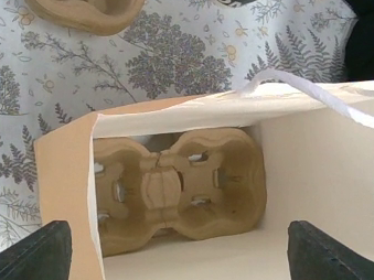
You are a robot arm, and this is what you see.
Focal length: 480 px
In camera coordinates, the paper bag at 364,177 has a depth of 13.7 inches.
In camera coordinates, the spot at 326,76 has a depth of 23.2 inches.
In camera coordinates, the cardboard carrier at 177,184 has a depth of 17.6 inches.
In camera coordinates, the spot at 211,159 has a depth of 18.5 inches.
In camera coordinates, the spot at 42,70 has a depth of 17.9 inches.
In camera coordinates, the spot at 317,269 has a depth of 4.6 inches.
